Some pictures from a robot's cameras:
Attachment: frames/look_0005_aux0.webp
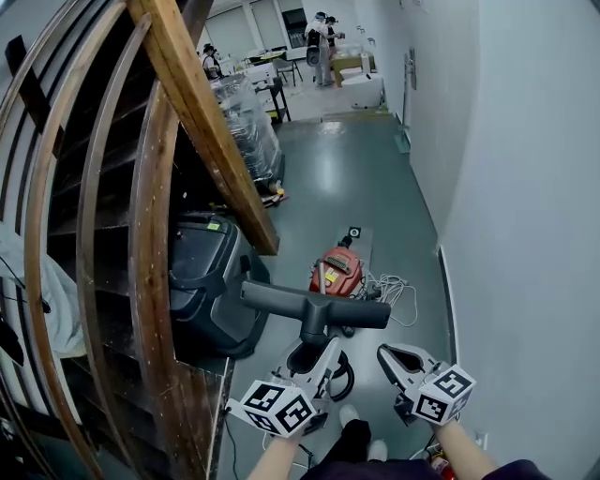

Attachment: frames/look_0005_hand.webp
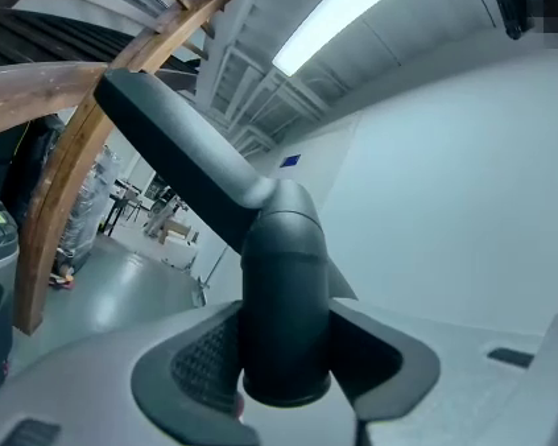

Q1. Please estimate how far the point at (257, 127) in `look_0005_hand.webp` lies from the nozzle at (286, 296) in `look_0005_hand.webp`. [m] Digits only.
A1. 2.63

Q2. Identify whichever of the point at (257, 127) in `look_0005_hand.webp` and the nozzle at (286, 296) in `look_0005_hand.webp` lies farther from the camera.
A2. point at (257, 127) in `look_0005_hand.webp`

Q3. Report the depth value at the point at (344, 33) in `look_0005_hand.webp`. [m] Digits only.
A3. 1.01

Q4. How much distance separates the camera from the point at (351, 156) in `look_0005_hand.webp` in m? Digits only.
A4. 1.09

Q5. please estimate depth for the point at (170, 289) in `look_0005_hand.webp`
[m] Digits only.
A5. 2.15

